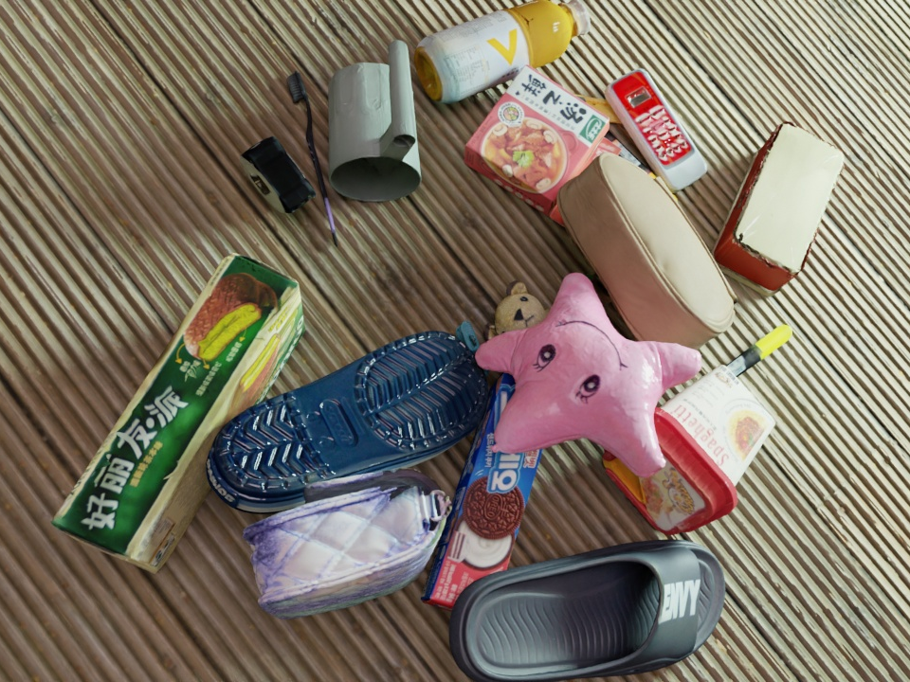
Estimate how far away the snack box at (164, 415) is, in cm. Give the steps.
Opposite edges: (281, 273), (103, 550)
Real span ≈ 26.0 cm
Apparent span = √((281 - 103)² + (550 - 273)²) = 329 px
Focal length ≈ 870 px
Depth = focal length · real span / apparent span = 870 · 26.0 / 329 = 68.8 cm
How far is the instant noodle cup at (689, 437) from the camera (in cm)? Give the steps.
Opposite edges: (638, 510), (763, 404)
Real span ≈ 15.0 cm
Apparent span = √((763 - 638)² + (510 - 404)²) = 164 px
Depth = focal length · real span / apparent span = 870 · 15.0 / 164 = 79.6 cm
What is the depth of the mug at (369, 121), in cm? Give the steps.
Opposite edges: (393, 41), (408, 195)
Real span ≈ 14.3 cm
Apparent span = √((408 - 393)² + (195 - 41)²) = 155 px
Depth = focal length · real span / apparent span = 870 · 14.3 / 155 = 80.3 cm
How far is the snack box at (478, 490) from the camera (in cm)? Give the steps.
Opposite edges: (511, 376), (436, 606)
Real span ≈ 21.0 cm
Apparent span = √((511 - 436)² + (606 - 376)²) = 242 px
Depth = focal length · real span / apparent span = 870 · 21.0 / 242 = 75.5 cm
